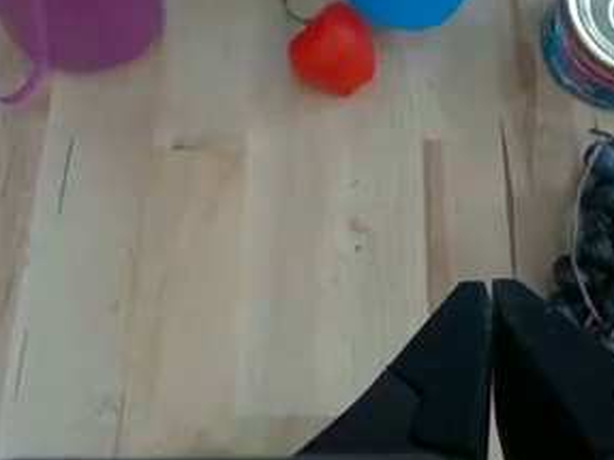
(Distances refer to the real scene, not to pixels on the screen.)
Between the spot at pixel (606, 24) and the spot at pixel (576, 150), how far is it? 68 mm
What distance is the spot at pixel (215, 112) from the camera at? 352 mm
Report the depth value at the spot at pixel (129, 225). 333 mm
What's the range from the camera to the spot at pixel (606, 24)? 338 mm
